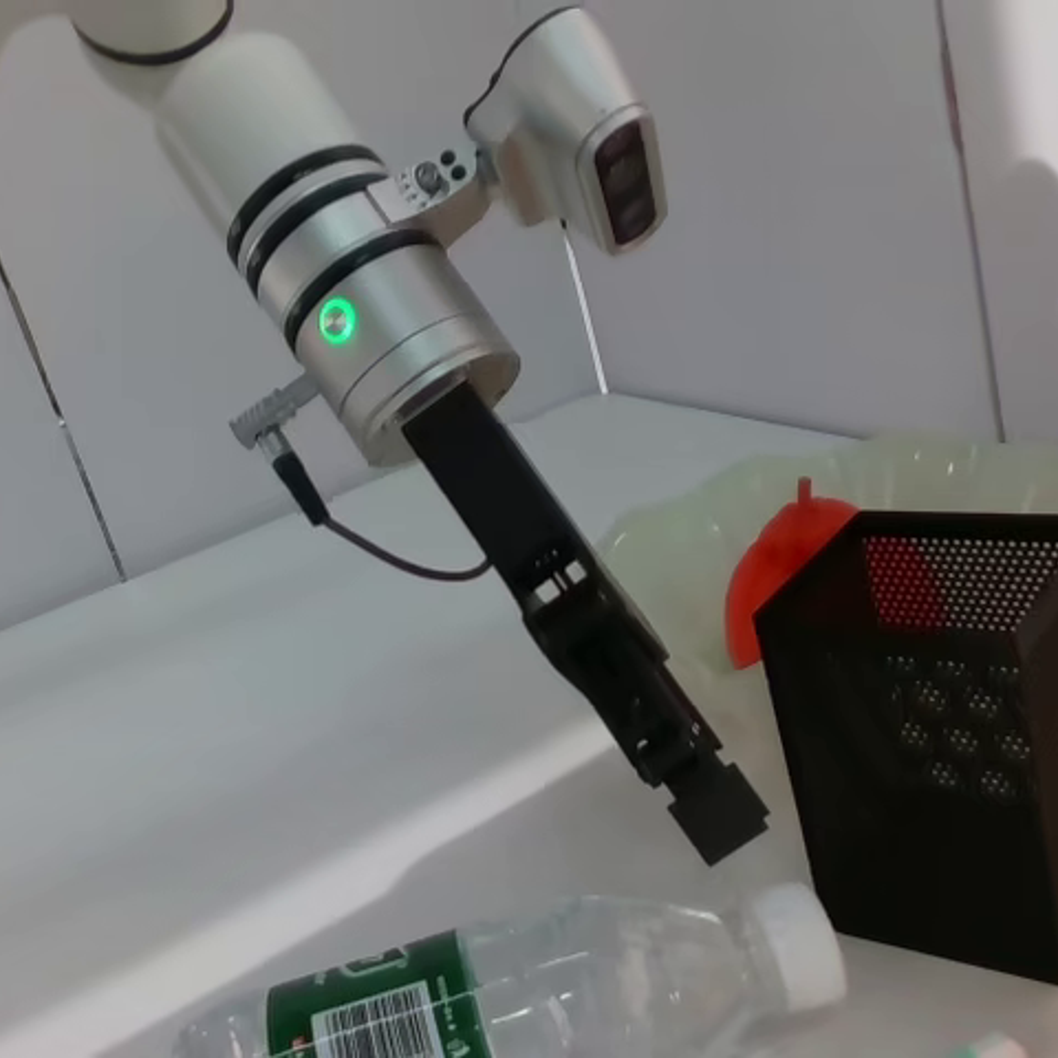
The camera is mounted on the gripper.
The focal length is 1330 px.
Prompt: Grasp planning: width of the cap at (787, 913)? Measure in centimetres.
Response: around 1.7 cm

Prompt: Estimate depth: the cap at (787, 913). Measure in centimetres.
Response: around 36.2 cm

